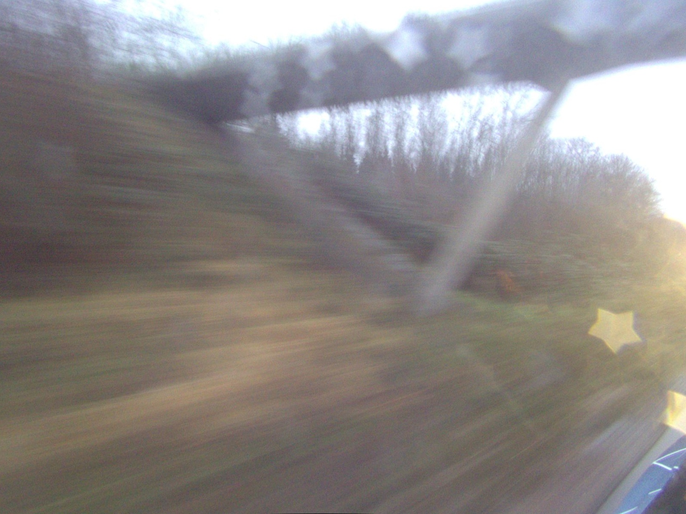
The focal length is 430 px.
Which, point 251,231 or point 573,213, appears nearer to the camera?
point 251,231

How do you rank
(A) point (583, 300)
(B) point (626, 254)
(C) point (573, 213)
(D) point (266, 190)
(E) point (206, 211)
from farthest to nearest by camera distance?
(B) point (626, 254), (C) point (573, 213), (A) point (583, 300), (D) point (266, 190), (E) point (206, 211)

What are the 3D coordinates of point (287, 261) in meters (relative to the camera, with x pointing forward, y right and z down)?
(6.45, -0.85, 0.06)

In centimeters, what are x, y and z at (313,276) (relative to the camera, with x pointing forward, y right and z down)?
(645, -45, 28)

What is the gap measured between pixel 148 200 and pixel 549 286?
44.0 ft

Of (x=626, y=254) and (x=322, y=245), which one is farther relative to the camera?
(x=626, y=254)

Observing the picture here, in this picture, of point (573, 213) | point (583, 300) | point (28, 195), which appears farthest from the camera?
point (573, 213)

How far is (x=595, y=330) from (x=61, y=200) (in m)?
9.43

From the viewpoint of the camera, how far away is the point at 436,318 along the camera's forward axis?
8.11 meters

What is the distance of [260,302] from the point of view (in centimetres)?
550

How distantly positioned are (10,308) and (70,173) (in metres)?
2.22

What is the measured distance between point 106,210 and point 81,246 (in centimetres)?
73

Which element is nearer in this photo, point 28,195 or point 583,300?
point 28,195

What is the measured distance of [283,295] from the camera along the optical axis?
5898 millimetres

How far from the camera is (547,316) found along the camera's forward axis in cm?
1050

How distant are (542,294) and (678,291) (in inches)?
277

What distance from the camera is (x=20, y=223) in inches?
172

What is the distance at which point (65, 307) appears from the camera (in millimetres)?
4513

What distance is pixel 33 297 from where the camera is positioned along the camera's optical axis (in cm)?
453

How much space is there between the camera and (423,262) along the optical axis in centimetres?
1375

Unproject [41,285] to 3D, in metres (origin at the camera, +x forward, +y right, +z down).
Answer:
(4.80, -3.51, 0.31)

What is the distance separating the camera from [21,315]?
4.06m

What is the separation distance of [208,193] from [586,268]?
13.8 meters
